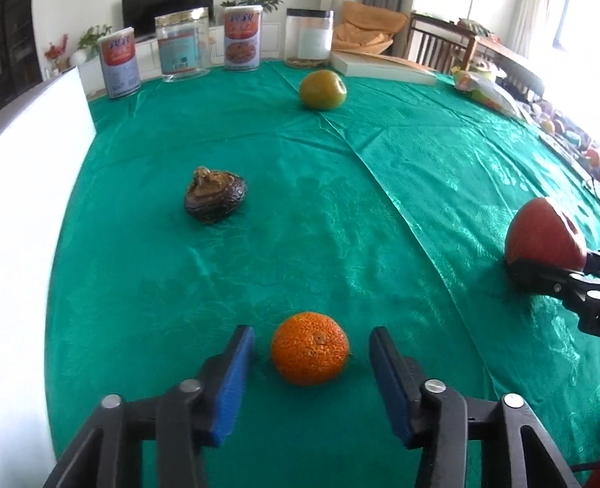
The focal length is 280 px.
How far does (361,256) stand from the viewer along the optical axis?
0.160 meters

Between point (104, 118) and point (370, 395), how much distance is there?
1.426 ft

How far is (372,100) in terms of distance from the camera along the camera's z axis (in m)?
0.333

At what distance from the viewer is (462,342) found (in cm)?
12.6

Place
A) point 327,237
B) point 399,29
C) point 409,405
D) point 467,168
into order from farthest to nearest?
point 399,29 → point 467,168 → point 327,237 → point 409,405

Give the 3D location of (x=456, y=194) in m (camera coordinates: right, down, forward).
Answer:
(0.135, -0.045, 0.210)

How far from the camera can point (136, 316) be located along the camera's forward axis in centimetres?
12.6

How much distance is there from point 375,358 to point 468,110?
19.04 inches

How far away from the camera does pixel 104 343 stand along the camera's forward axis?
0.113m

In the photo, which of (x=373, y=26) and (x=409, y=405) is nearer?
(x=409, y=405)

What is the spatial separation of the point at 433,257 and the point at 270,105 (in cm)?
24.4

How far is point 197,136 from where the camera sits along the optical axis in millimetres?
243

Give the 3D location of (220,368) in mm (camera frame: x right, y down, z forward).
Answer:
(-27, 41, 83)

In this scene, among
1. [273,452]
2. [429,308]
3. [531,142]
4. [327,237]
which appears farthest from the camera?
[531,142]

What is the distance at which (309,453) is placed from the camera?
0.092 meters

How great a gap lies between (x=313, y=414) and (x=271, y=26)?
594 mm

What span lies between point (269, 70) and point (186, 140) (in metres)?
0.258

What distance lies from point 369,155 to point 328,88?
0.317 ft

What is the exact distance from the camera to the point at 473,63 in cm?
134.5

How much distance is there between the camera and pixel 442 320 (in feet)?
0.440

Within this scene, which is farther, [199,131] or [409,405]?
[199,131]

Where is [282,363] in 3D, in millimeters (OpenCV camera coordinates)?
(-7, 47, 103)

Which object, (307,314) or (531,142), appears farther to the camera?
(531,142)
